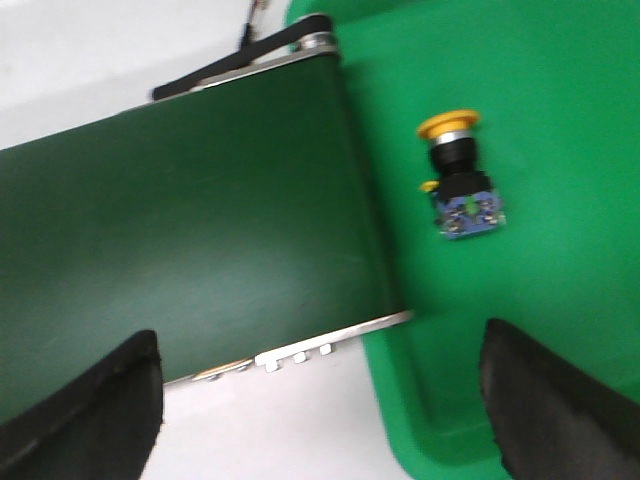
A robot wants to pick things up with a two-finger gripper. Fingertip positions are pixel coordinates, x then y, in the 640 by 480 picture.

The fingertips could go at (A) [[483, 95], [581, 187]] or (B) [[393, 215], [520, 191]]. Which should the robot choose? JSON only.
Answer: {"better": "B", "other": "misses"}

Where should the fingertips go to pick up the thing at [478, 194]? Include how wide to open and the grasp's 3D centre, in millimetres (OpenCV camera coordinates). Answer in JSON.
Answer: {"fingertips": [[403, 192], [497, 174]], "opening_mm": 61, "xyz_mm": [87, -29, 321]}

